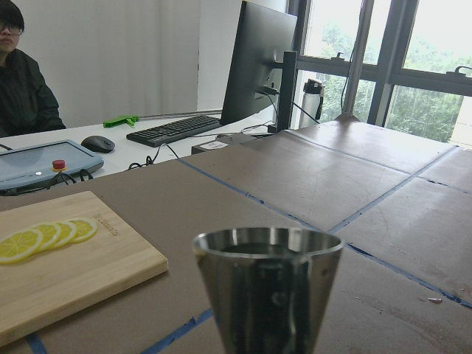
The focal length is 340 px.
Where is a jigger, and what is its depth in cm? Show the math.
Position in the image: (268, 276)
Endpoints: (207, 290), (330, 290)
Apparent size = 330 - 207 = 123 px
True size ≈ 3.6 cm
Depth = focal length * true size / apparent size = 340 * 3.6 / 123 = 10.0 cm
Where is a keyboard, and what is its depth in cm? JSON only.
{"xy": [167, 133], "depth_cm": 125.3}
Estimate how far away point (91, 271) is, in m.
0.395
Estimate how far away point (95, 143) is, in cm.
106.9
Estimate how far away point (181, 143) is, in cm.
121.0
